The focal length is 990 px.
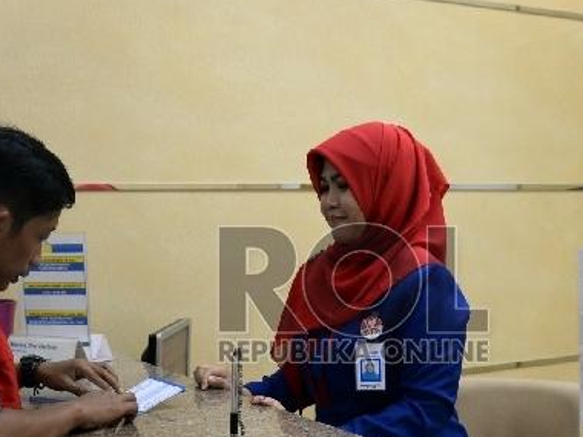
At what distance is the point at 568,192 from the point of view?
15.0ft

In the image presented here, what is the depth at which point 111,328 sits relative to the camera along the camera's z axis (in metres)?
3.59

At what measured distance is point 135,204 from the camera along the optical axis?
11.9ft

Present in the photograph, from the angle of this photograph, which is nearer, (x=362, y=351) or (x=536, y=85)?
(x=362, y=351)

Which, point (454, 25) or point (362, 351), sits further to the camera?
point (454, 25)

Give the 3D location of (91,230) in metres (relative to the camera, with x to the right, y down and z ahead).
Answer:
(-0.70, 0.05, 3.56)

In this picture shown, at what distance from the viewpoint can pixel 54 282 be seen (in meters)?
2.56

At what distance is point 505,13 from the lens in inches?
173

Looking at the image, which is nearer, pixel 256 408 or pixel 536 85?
pixel 256 408

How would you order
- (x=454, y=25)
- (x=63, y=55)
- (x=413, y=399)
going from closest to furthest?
1. (x=413, y=399)
2. (x=63, y=55)
3. (x=454, y=25)

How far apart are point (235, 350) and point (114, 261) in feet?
6.37

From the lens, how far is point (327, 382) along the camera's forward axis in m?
2.43

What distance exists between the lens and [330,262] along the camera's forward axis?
2.61 meters

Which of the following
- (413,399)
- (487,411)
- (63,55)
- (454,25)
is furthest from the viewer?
(454,25)

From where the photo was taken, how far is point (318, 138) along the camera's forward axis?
12.9 feet

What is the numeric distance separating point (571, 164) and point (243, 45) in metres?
1.72

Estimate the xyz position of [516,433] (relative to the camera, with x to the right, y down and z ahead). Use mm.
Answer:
(672, 642, 2890)

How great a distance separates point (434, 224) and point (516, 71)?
2.04m

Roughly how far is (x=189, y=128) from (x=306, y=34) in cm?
62

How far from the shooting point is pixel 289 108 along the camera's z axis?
12.8ft

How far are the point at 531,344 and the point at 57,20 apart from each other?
8.06ft

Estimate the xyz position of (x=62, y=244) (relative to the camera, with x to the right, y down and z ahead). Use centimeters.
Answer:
(-58, 7, 257)

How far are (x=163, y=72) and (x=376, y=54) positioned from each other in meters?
0.92
